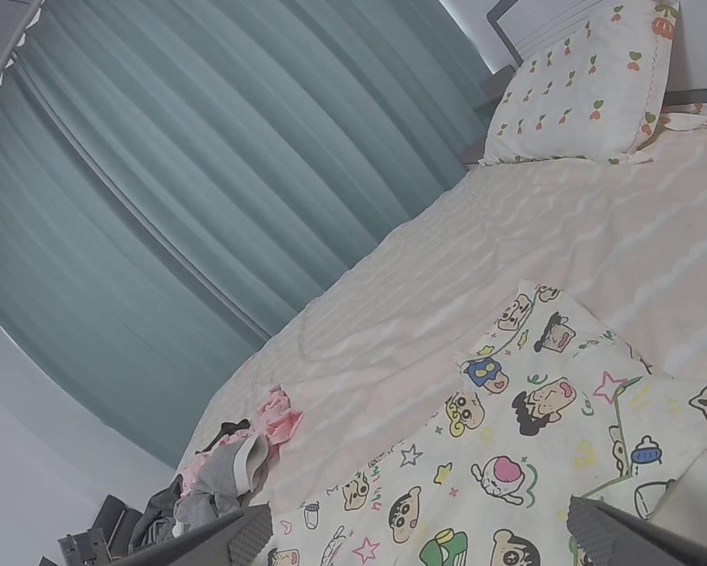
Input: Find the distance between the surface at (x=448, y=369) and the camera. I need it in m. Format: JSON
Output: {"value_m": 0.361}
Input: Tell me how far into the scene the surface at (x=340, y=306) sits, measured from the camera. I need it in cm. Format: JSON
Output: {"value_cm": 95.8}
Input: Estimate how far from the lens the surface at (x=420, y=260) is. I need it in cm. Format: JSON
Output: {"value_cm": 75.4}
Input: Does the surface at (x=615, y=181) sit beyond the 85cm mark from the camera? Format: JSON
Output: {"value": false}
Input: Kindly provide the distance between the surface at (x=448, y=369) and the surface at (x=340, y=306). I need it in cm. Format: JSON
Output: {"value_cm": 61.7}
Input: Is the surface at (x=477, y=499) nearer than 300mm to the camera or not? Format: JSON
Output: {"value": true}
